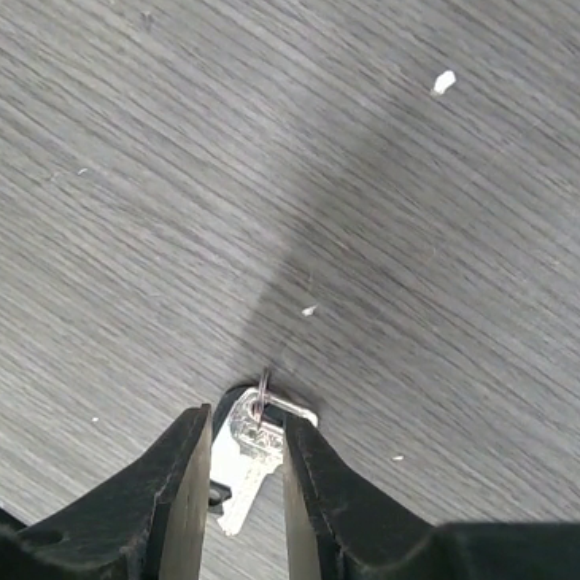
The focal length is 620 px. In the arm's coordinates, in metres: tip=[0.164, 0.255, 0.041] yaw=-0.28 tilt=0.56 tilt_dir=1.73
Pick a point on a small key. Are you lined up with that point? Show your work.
Small key: pixel (247, 461)
Spot straight below the gripper: (270, 386)
Error right in the picture ≈ -0.007 m
Error up in the picture ≈ -0.024 m
Picture right, in the arm's axes = (cos(yaw), sin(yaw)) = (cos(-0.28), sin(-0.28)) = (0.961, -0.276)
Picture up, in the arm's axes = (-sin(yaw), cos(yaw)) = (0.276, 0.961)
Move = error right × picture right + error up × picture up = -0.007 × (0.961, -0.276) + (-0.024) × (0.276, 0.961) = (-0.013, -0.021) m
New position = tip + move = (0.164, 0.255) + (-0.013, -0.021) = (0.151, 0.234) m
Distance to move = √((-0.013)² + (-0.021)²) = 0.025 m
Lined up (within 0.02 m)? 0.025 ≥ 0.02, so no
